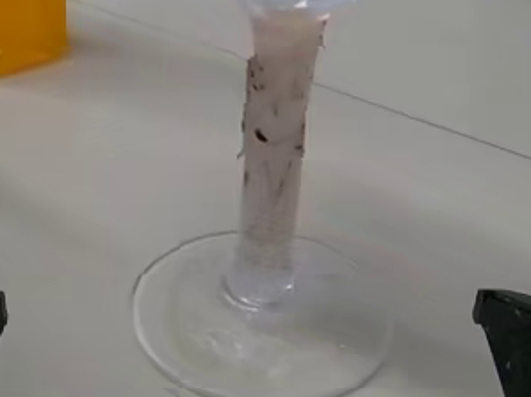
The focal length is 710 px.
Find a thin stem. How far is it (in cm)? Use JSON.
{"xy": [289, 40], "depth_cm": 14.0}
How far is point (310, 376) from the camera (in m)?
0.17
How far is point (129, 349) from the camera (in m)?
0.18
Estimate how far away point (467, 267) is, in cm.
20.2
